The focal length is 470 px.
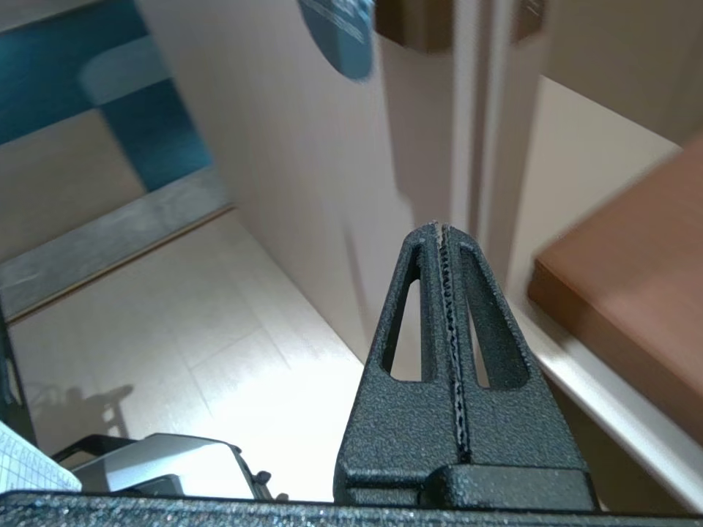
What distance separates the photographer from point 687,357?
0.47 metres

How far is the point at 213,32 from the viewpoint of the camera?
656mm

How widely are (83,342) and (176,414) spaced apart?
0.37 meters

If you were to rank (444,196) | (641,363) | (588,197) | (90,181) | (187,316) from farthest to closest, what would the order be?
1. (90,181)
2. (187,316)
3. (588,197)
4. (641,363)
5. (444,196)

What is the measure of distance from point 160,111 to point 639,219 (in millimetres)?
1792

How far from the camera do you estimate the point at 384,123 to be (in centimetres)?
40.6

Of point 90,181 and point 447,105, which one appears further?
point 90,181

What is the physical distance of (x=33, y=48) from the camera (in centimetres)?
242.3

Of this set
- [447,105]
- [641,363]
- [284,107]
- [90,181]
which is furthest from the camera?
[90,181]

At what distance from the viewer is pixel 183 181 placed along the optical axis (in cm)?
158.4

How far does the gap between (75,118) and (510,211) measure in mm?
2057

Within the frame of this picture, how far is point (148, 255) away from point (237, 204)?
328 millimetres

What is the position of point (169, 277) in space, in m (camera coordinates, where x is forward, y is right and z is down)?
(1.347, -0.495, 0.037)

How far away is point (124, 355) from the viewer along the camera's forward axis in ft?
4.02

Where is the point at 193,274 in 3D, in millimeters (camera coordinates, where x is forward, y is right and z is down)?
(1335, -427, 31)

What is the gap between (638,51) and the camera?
0.77 m

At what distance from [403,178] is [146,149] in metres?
1.56

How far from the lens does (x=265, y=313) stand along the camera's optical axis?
3.992 ft

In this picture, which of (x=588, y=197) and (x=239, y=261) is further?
(x=239, y=261)

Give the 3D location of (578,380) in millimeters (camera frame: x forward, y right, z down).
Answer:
(566, 283, 146)

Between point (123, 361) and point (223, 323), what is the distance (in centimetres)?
25.6

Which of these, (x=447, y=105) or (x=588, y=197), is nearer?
(x=447, y=105)

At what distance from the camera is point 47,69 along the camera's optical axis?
2.27 metres
